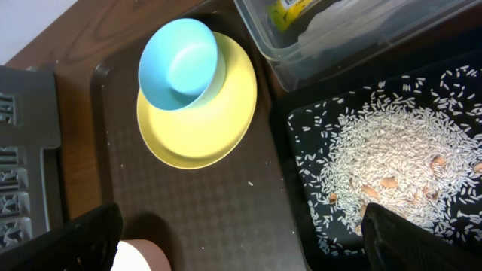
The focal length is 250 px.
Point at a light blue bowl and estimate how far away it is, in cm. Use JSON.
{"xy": [181, 65], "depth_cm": 35.0}
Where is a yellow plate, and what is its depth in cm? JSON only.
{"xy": [191, 136], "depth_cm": 33.2}
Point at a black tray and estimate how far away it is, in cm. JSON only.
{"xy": [365, 75], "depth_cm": 25.6}
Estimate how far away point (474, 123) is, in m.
0.219
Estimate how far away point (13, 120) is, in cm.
40.0
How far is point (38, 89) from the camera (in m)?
0.449
